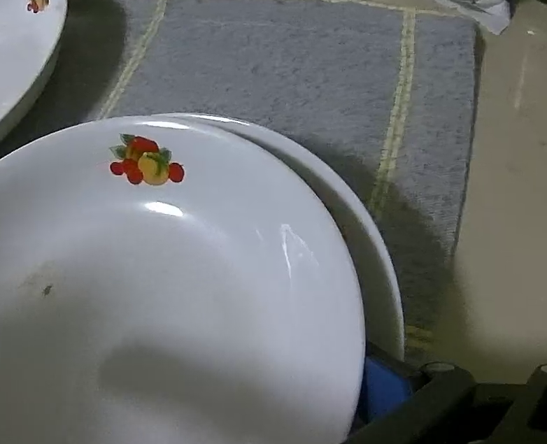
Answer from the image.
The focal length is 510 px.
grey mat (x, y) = 285,54
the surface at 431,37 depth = 23.6 cm.
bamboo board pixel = Can't see any bamboo board.
